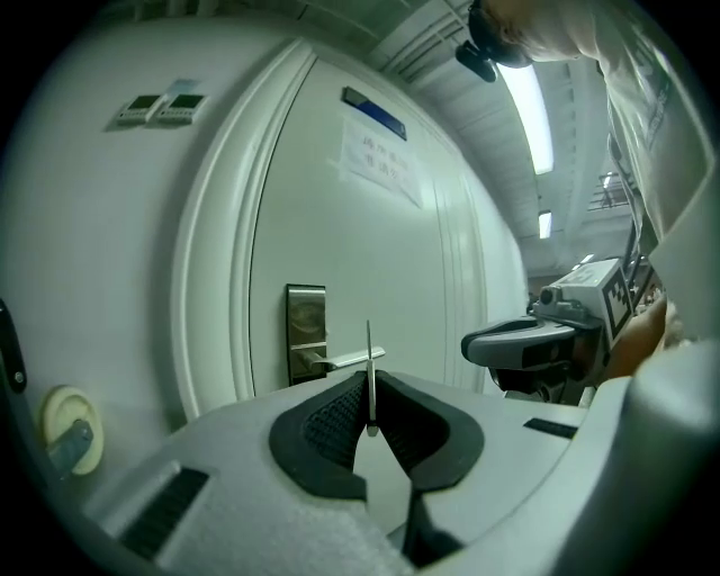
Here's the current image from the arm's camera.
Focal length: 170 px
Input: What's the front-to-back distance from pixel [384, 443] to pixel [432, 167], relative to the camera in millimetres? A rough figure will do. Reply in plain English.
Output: Around 267 mm, I think.
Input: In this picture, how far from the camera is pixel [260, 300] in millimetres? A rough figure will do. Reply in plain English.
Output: Looks like 244 mm.
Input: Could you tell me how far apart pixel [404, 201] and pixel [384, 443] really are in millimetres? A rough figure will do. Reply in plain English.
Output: I'd say 681 mm.
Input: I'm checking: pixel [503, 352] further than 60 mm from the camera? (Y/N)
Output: Y.
